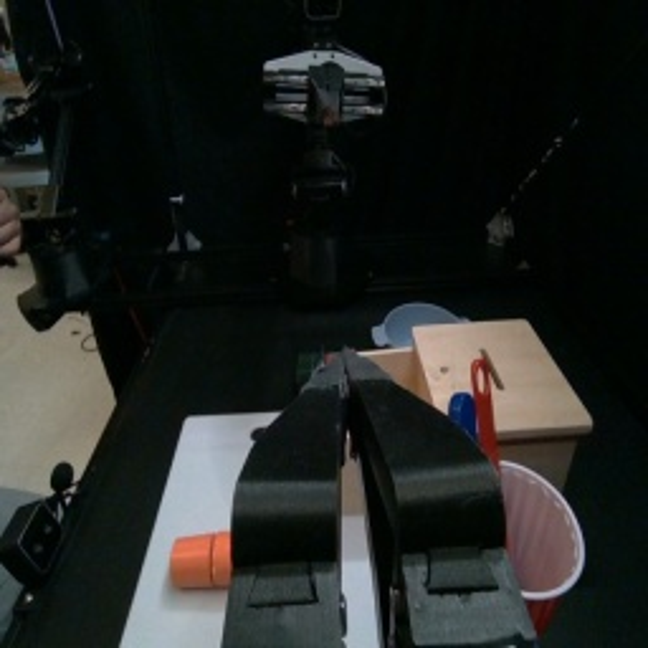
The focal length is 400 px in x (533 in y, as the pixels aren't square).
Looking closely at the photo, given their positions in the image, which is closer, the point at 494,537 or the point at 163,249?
the point at 494,537

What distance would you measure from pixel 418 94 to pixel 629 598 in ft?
2.40

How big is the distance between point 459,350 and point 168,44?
73.1 cm

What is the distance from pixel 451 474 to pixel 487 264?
2.811 feet

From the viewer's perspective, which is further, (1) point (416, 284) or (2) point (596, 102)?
(1) point (416, 284)

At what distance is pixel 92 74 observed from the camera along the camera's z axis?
80.4 cm

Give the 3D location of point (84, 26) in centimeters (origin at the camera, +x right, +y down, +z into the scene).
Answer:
(-47.5, -44.6, 78.3)

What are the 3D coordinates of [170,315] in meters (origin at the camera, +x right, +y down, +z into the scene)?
(-0.313, -0.015, 0.814)

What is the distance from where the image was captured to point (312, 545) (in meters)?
0.07

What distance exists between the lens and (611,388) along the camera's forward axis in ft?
1.89

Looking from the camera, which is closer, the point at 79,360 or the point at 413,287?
the point at 413,287

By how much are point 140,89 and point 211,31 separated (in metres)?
0.17

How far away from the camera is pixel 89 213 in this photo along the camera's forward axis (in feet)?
2.81

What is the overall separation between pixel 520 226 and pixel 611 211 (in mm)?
271

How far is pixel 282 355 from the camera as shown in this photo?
26.53 inches

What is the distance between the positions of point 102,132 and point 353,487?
0.78 m

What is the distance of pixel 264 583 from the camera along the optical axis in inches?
2.73

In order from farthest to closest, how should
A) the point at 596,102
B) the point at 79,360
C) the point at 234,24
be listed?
the point at 79,360 > the point at 234,24 > the point at 596,102

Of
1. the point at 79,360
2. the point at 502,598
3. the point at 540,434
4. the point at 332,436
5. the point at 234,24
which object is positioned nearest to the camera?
the point at 502,598

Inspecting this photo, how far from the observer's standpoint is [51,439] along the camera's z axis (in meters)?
1.56

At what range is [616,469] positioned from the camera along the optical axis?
1.546ft

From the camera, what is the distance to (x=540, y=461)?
1.291 feet

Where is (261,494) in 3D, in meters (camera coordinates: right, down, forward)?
(-0.011, 0.023, 0.072)
